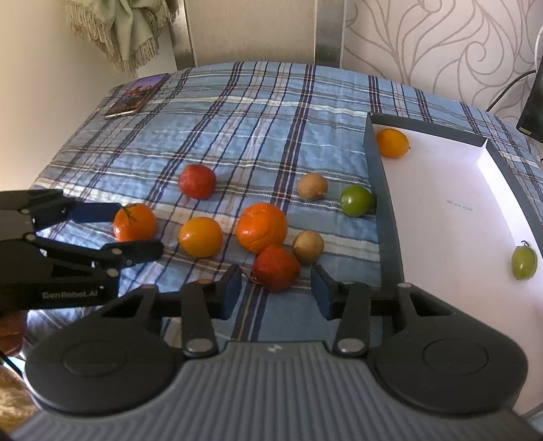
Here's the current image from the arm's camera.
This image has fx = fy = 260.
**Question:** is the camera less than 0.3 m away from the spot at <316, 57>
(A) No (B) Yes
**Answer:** (A) No

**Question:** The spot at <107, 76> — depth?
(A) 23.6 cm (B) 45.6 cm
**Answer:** (B) 45.6 cm

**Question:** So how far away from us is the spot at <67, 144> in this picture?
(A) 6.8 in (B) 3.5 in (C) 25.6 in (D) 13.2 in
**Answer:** (D) 13.2 in

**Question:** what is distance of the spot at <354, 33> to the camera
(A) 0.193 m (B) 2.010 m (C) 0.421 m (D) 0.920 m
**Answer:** (C) 0.421 m

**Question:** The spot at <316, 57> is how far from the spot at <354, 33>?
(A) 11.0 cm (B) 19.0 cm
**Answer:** (A) 11.0 cm

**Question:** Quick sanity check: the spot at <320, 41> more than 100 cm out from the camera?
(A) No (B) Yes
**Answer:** (A) No

